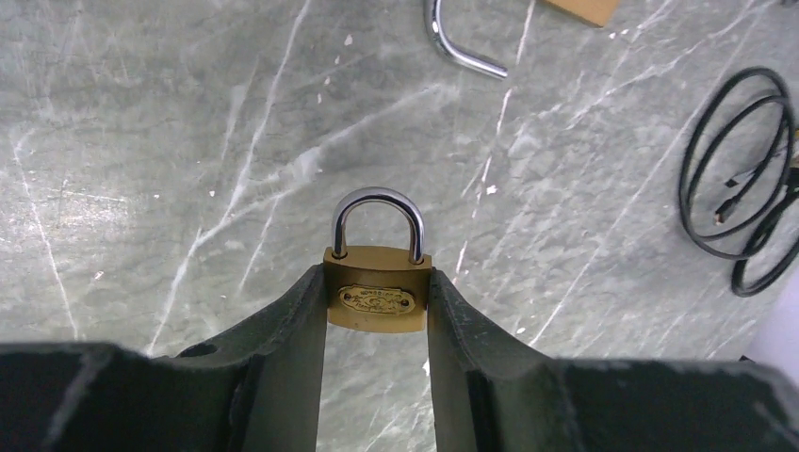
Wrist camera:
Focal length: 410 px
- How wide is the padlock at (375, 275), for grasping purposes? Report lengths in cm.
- approx. 3.8 centimetres
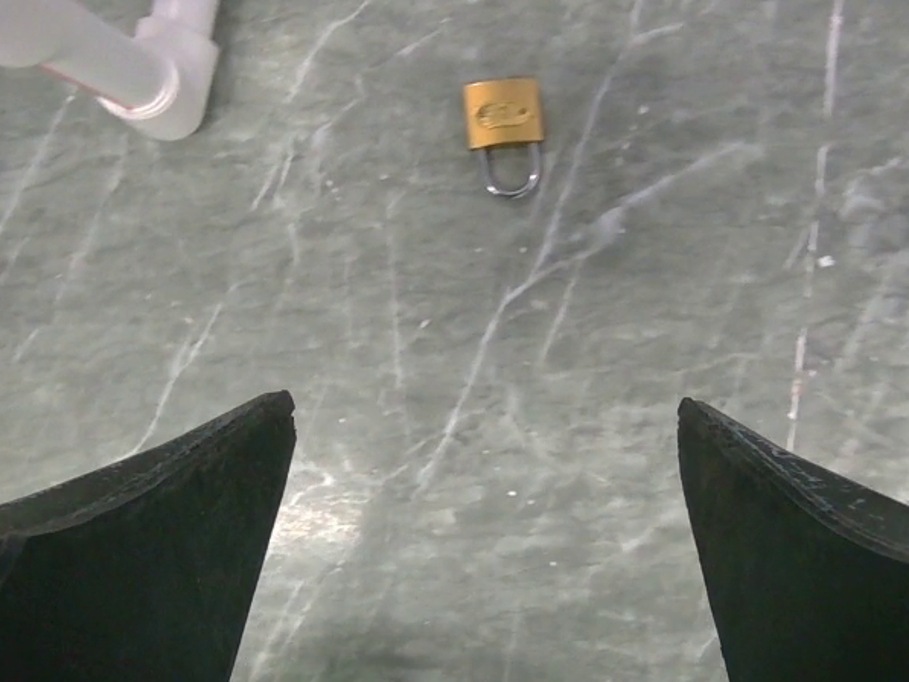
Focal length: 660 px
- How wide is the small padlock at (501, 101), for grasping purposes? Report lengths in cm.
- approx. 3.7 centimetres
